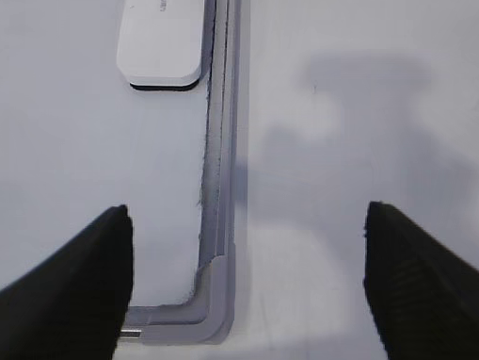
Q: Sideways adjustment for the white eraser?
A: Left: 6.1 centimetres
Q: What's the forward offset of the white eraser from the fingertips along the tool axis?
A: 23.9 centimetres
